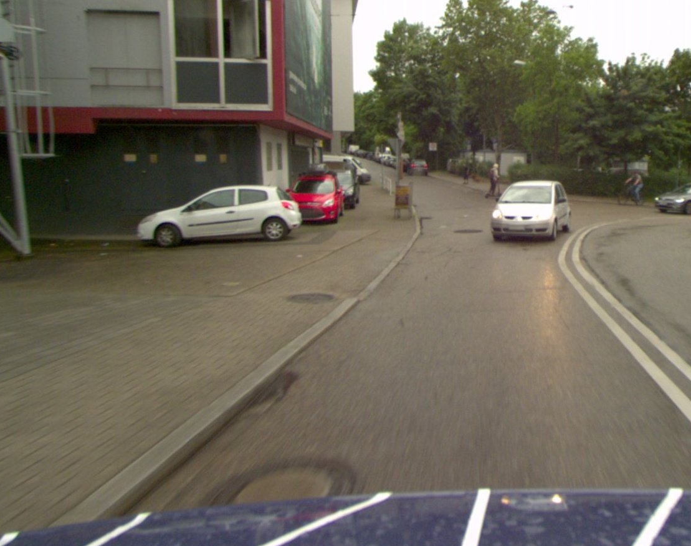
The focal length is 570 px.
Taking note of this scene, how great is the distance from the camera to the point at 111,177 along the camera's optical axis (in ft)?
59.9

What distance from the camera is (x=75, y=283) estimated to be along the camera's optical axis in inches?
462

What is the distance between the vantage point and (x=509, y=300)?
25.9ft

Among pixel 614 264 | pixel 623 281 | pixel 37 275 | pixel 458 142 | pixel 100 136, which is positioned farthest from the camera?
pixel 458 142

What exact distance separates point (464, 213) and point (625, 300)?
55.4ft

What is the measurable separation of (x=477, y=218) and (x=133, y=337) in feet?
54.1

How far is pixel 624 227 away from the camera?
16383 millimetres

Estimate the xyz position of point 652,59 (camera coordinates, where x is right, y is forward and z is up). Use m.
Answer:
(17.76, 28.69, 12.26)

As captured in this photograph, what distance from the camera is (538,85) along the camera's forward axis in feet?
109

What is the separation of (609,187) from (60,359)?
32.1m

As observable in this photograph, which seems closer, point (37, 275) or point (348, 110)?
point (37, 275)

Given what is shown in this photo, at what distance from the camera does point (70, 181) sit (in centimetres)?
1832

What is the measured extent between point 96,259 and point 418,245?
752 centimetres

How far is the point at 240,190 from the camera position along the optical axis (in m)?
15.9

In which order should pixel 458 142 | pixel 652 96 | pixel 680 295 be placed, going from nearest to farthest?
1. pixel 680 295
2. pixel 652 96
3. pixel 458 142

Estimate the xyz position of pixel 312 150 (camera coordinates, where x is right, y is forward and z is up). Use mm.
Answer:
(-1431, 30784, 6497)

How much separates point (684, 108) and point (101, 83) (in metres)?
31.3

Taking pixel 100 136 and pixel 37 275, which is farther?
pixel 100 136

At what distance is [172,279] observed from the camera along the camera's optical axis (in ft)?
38.3

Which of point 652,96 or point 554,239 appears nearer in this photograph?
point 554,239

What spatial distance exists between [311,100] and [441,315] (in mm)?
16097

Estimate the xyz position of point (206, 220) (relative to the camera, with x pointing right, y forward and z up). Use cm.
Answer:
(-327, 1571, 139)

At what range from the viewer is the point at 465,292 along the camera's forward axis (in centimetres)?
873
